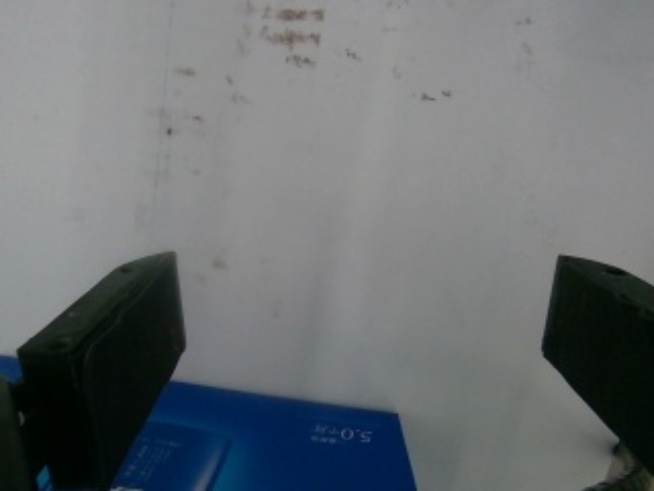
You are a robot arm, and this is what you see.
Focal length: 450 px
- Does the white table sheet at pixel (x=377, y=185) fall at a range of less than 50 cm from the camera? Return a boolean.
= true
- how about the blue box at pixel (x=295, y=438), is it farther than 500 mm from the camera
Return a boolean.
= false
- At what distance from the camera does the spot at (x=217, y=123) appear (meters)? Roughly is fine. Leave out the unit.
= 0.23
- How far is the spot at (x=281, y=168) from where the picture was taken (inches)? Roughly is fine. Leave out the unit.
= 9
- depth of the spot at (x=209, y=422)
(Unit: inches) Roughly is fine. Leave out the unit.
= 9
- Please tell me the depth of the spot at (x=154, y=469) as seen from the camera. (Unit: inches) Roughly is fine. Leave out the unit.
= 8
